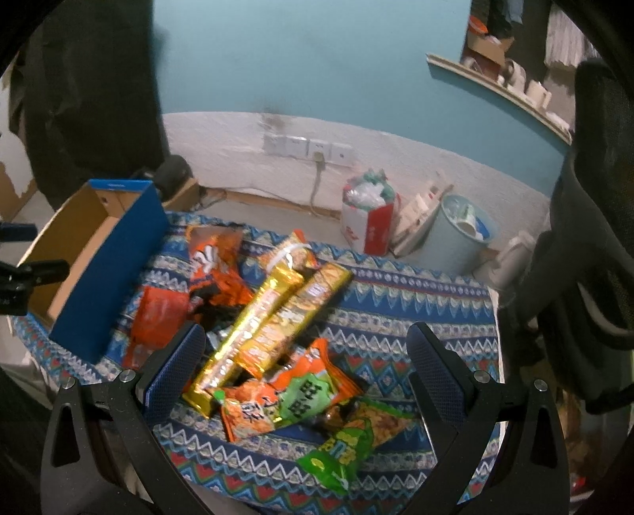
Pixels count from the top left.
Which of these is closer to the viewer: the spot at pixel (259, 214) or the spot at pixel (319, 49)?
spot at pixel (319, 49)
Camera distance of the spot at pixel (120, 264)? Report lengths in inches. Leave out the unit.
12
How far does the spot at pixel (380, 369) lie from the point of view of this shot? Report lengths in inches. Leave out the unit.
12
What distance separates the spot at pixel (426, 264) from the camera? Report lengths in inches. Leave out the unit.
34
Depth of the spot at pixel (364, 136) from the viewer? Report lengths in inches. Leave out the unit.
30
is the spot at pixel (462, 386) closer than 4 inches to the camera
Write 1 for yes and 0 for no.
1
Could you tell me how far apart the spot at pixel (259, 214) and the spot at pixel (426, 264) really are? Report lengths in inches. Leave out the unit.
28
